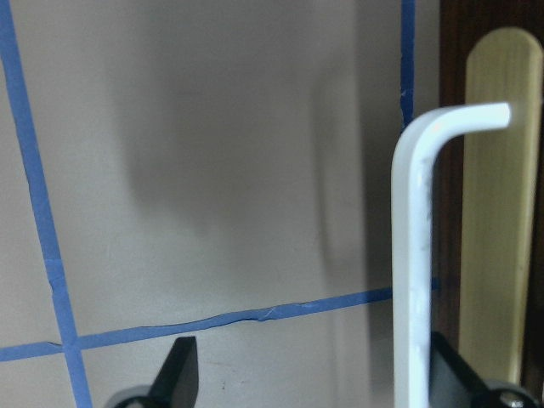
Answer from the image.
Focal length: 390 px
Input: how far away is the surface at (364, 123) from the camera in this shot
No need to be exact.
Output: 27 centimetres
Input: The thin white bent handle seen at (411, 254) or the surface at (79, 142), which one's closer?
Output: the thin white bent handle seen at (411, 254)
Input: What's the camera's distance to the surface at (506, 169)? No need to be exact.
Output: 15 centimetres
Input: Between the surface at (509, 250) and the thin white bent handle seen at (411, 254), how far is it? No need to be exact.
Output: 4 centimetres
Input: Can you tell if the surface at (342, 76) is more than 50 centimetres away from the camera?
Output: no
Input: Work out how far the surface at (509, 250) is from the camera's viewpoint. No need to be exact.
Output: 15 centimetres
